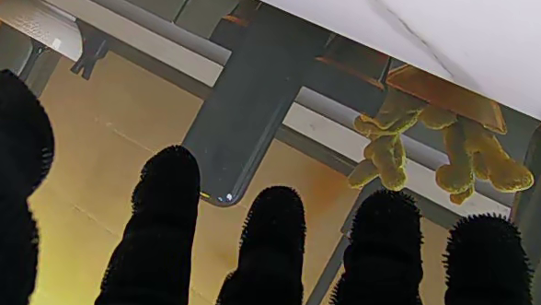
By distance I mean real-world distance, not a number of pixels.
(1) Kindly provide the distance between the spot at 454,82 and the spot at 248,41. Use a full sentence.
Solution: The 3D distance between the spot at 454,82 and the spot at 248,41 comes to 21.5 centimetres.
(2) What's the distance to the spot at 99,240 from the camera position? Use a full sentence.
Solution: The camera depth at the spot at 99,240 is 56.1 centimetres.
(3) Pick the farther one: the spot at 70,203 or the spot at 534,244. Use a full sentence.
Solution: Ranking the spot at 70,203 and the spot at 534,244 by depth, the farther comes out as the spot at 70,203.
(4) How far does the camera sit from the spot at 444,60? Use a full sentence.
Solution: Looking through the camera, the spot at 444,60 is about 41.9 centimetres away.
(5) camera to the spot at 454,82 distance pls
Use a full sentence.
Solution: The estimated depth of the spot at 454,82 from the camera is 46.0 centimetres.
